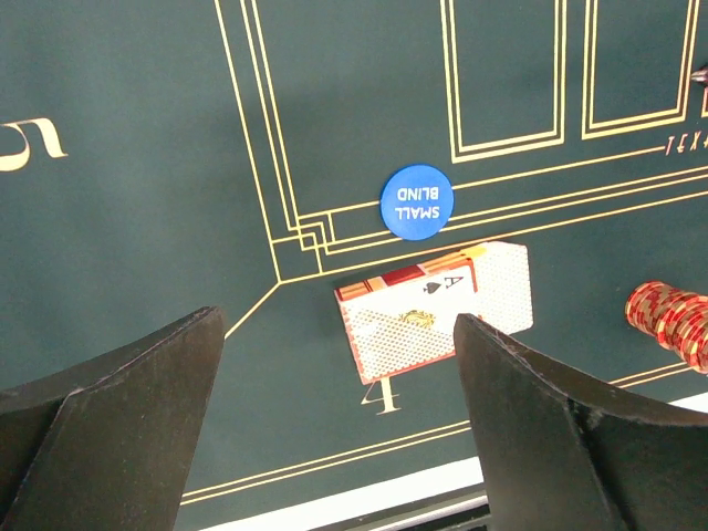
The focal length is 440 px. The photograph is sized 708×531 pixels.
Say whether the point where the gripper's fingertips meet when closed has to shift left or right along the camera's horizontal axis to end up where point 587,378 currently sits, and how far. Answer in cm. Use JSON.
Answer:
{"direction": "right", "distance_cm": 5.4}

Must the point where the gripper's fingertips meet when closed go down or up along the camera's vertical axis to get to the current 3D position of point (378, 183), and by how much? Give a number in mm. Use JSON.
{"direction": "up", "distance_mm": 72}

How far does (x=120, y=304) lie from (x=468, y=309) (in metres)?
0.223

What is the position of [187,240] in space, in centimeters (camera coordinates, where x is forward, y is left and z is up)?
(26.3, 9.9, 1.8)

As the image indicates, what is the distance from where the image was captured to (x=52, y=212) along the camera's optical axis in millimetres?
244

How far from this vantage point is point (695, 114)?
297mm

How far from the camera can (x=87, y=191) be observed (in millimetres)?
244

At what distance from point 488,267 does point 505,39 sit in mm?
139

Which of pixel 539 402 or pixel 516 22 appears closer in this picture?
pixel 539 402

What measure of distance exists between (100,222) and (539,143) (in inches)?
10.88

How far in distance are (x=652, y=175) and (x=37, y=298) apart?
414 mm

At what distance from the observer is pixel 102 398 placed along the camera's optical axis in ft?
0.264

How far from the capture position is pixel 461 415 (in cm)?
34.8

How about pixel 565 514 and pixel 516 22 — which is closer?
pixel 565 514

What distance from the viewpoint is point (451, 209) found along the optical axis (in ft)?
0.929

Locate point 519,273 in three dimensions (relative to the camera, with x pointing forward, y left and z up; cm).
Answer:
(29.0, -11.2, -0.2)

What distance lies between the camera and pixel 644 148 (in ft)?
0.979

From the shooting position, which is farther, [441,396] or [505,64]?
[441,396]

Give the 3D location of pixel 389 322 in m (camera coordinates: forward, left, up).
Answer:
(0.283, -0.025, -0.034)

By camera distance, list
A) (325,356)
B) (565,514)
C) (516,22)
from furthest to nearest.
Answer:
(325,356)
(516,22)
(565,514)

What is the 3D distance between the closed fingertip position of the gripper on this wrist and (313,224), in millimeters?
134

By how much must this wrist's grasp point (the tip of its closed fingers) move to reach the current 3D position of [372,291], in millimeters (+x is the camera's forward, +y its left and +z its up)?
(125, -18, 4)

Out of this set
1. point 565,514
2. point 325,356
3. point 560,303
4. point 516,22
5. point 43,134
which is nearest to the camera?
point 565,514

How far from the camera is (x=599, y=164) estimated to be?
0.971 ft

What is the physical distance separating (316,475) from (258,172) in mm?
237

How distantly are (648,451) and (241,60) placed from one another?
0.816ft

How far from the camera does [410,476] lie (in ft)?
1.181
